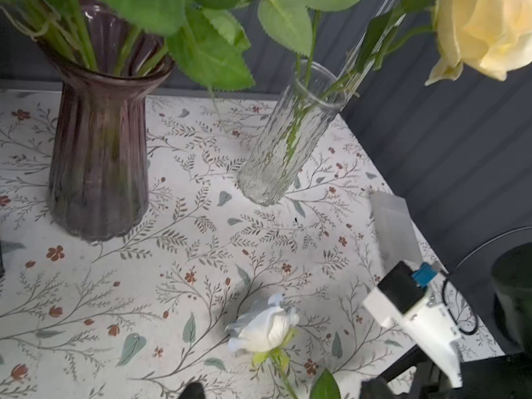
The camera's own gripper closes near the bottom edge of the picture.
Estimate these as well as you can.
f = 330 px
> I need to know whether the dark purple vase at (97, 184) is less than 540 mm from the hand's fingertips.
Yes.
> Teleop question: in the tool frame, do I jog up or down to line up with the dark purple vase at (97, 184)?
Down.
